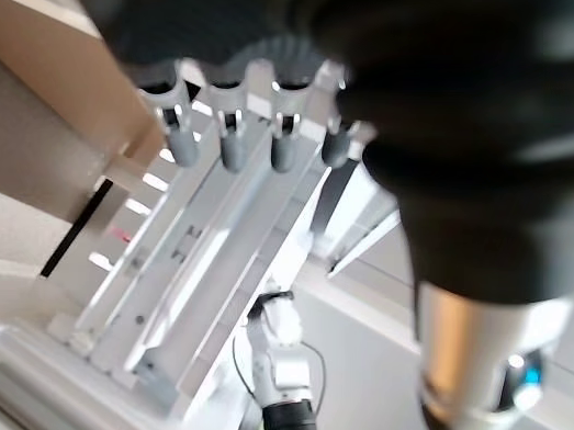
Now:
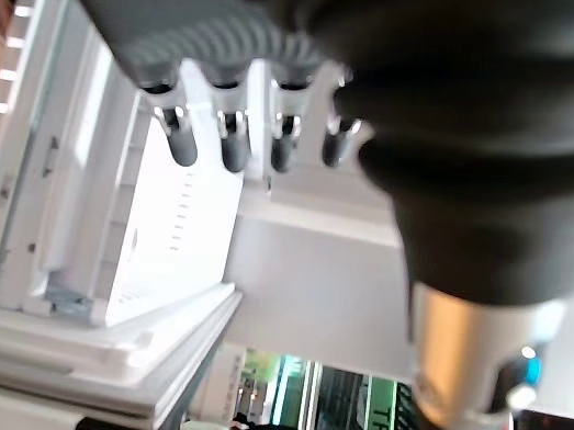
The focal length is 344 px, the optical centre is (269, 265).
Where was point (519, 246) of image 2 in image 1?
on the gripper
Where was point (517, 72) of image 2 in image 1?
on the gripper
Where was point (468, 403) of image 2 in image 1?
on the gripper
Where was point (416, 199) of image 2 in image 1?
on the gripper
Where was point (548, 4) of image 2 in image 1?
on the gripper
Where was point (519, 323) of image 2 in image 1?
on the gripper
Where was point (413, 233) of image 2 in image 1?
on the gripper
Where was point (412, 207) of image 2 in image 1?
on the gripper
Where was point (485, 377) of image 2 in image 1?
on the gripper
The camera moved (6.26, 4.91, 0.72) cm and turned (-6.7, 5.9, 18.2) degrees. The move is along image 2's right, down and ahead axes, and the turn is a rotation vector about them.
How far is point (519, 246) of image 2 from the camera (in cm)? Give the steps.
Same point in image 1: it moves with the camera, so can't triangulate
Depth ≈ 6.1 cm
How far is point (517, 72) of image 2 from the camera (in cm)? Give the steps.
Same point in image 1: it moves with the camera, so can't triangulate
Depth ≈ 4.8 cm
